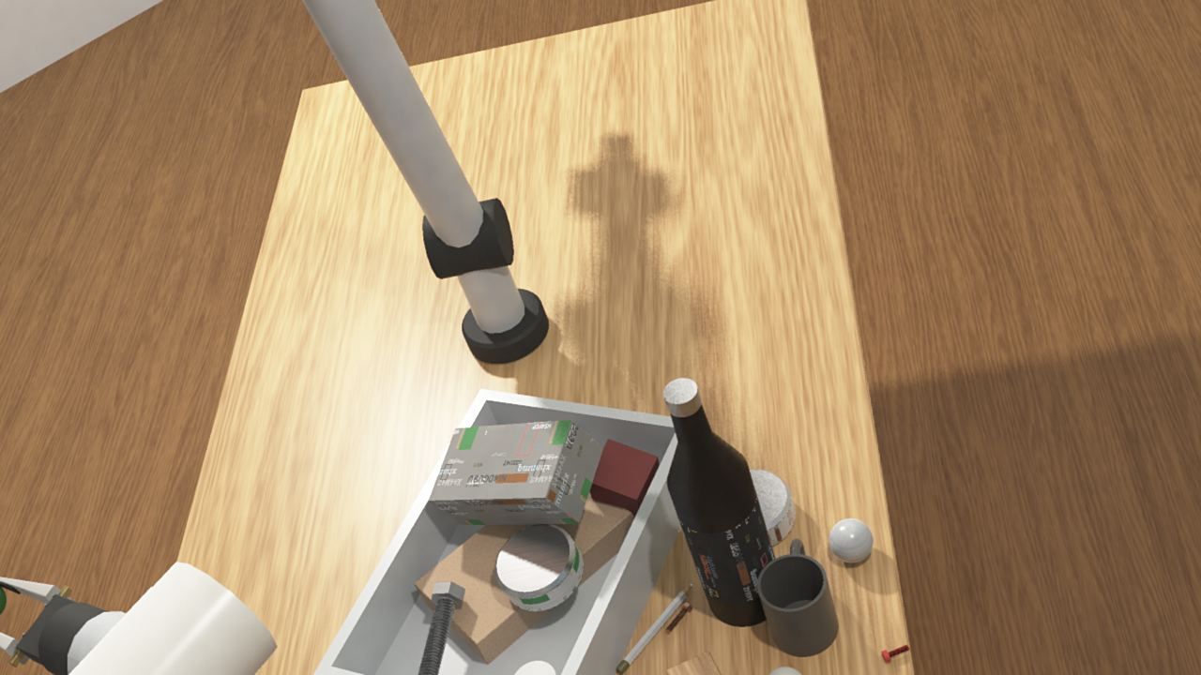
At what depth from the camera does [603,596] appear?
4.702 feet

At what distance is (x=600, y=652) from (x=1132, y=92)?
2.09 meters

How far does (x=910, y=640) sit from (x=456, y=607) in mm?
995

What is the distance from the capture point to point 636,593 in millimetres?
1483

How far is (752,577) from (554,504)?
8.06 inches

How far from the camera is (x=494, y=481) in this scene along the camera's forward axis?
1.51 meters

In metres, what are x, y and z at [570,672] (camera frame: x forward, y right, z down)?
(1.382, -0.028, 0.309)

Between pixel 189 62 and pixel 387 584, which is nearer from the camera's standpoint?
pixel 387 584

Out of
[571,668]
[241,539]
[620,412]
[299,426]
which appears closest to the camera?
[571,668]

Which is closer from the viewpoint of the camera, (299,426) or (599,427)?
(599,427)

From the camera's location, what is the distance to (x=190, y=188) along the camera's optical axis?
12.040 ft

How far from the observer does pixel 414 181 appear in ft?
5.26

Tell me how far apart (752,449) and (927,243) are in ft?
4.50

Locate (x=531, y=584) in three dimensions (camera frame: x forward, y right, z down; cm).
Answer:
(146.4, -6.7, 24.1)

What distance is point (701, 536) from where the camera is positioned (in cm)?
136.6

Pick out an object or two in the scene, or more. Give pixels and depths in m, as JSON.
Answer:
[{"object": "block", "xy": [623, 475], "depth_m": 1.531}, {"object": "pencil", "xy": [652, 631], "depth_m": 1.472}]

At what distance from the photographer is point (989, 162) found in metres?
2.99

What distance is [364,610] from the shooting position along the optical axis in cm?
149.9
